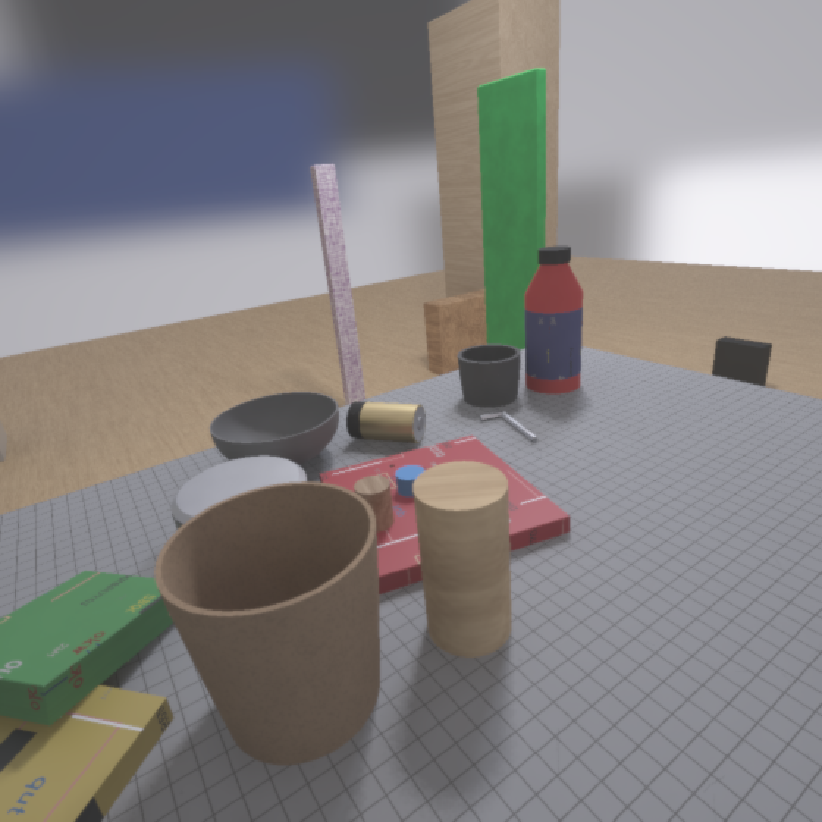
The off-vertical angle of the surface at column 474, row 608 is 0 deg.
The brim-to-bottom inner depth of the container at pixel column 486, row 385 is 4.2 cm.
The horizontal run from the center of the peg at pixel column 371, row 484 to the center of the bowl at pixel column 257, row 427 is 14.7 cm.
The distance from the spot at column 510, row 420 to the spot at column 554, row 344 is 9.5 cm.
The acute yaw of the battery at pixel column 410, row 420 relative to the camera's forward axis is 68 deg.
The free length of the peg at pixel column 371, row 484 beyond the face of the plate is 2.7 cm.
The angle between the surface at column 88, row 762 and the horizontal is 0 deg.
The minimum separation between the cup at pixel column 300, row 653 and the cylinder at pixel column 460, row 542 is 2.1 cm.
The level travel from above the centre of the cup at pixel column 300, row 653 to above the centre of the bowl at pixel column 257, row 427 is 23.6 cm.
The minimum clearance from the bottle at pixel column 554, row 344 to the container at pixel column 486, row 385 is 1.3 cm.
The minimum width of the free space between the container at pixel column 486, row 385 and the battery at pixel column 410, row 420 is 6.9 cm.
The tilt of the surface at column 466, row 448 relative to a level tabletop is 0 deg.
